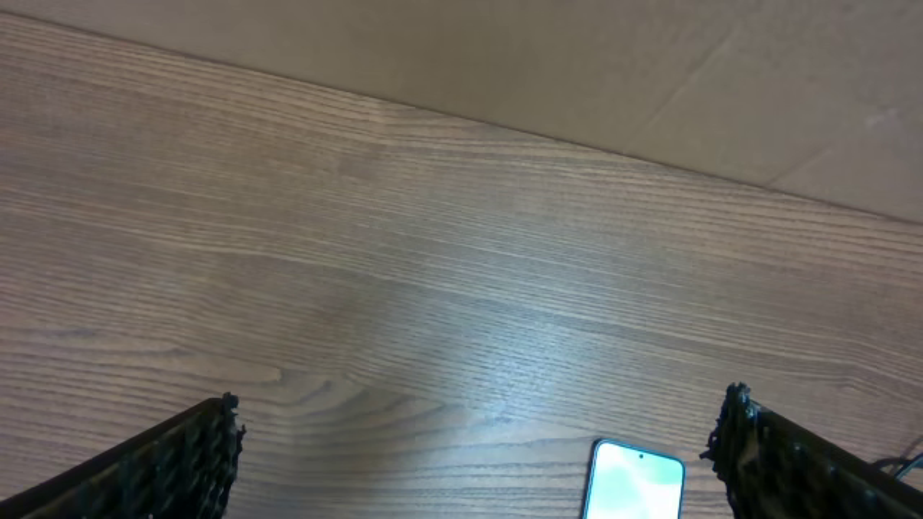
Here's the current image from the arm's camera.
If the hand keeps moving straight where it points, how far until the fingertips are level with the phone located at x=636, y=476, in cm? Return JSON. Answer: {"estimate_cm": 18.8}
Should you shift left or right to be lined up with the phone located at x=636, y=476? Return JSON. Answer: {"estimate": "right"}
